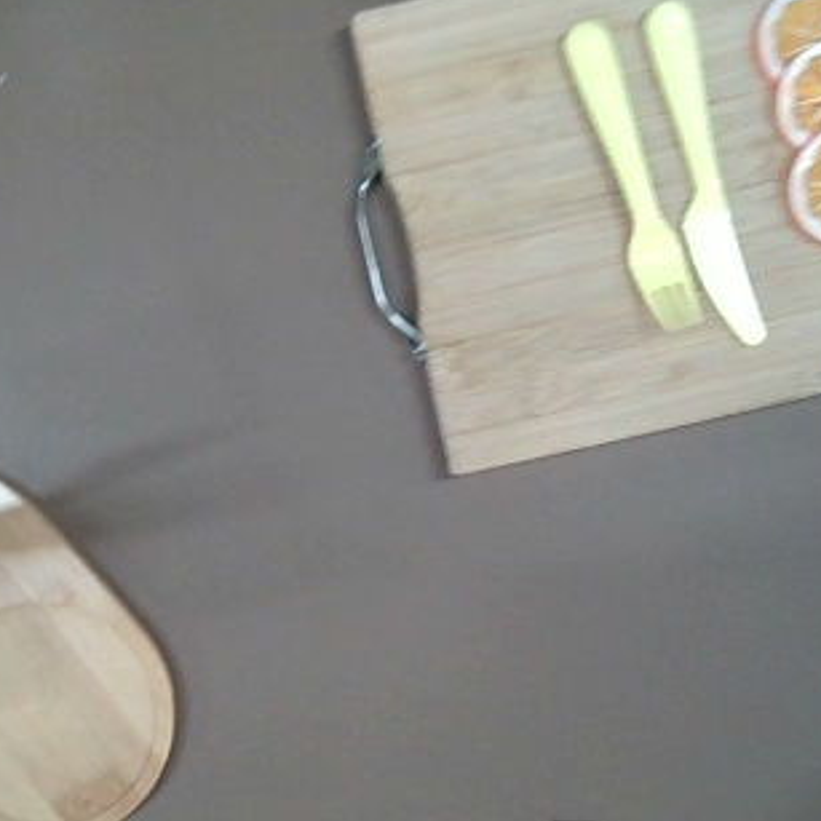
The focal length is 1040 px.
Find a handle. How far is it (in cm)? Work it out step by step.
Pixel: (587, 44)
Edges: (579, 24), (649, 215)
Size in pixels = sqrt((649 - 579)^2 + (215 - 24)^2) = 203 px
Real size: about 10.0 cm
Distance = focal length * real size / size in pixels = 1040 * 10.0 / 203 = 51.2 cm
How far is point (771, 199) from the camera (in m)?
0.512
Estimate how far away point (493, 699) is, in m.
0.543
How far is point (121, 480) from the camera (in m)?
0.549
